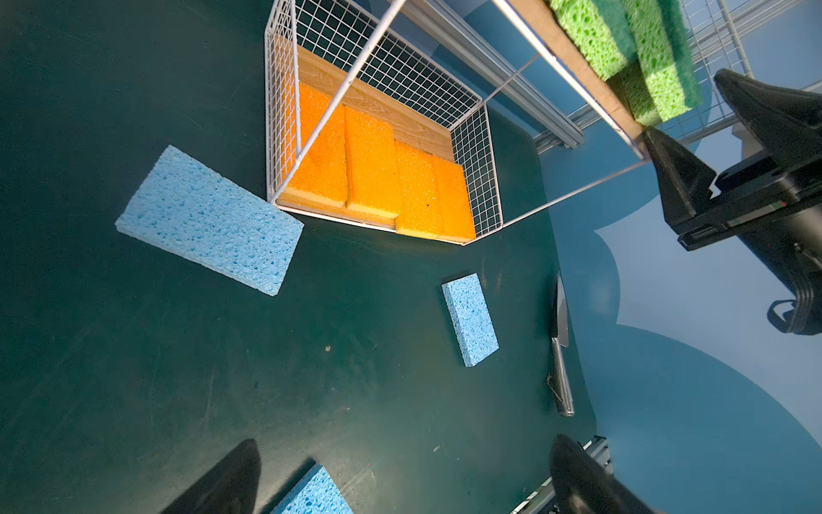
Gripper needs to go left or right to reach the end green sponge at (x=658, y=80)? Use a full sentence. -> Compared with the jaws, the end green sponge at (x=658, y=80) is off to the right.
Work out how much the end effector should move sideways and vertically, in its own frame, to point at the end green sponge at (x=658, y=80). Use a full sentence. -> Move the gripper 6.4 inches to the right and 4.3 inches up.
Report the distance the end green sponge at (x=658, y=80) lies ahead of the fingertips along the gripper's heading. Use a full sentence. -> For the fingertips to be even with the end green sponge at (x=658, y=80), the arm must advance 6.2 inches.
